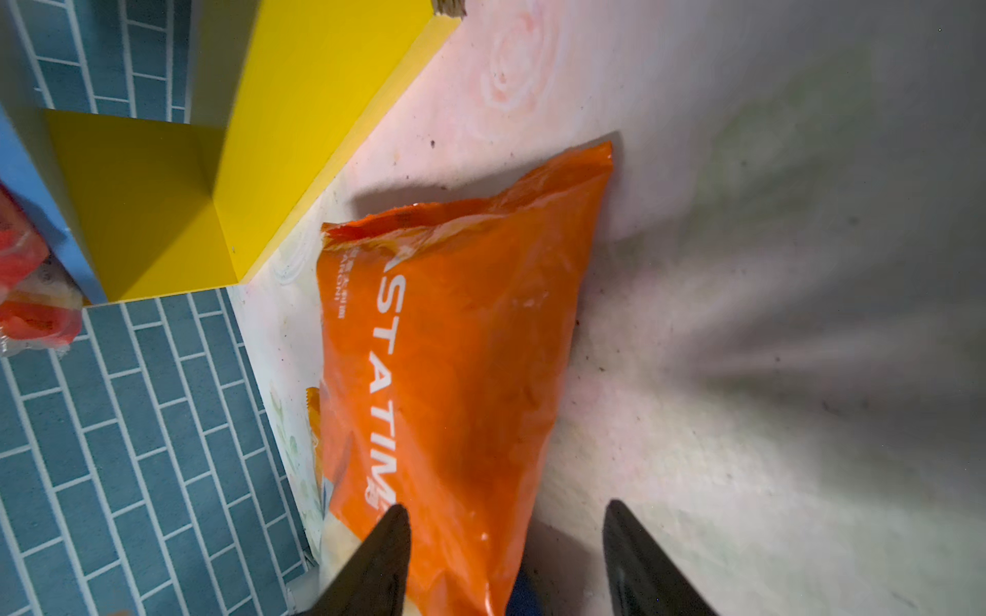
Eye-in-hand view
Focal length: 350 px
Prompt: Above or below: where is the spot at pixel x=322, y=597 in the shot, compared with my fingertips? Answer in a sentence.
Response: In the shot, the spot at pixel x=322, y=597 is below the fingertips.

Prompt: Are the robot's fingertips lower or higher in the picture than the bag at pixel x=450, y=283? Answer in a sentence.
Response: The robot's fingertips are lower in the picture.

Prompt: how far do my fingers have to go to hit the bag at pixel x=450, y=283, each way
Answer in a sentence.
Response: For the tool tip to get to the bag at pixel x=450, y=283, move it 1 cm left, 5 cm up and 4 cm forward.

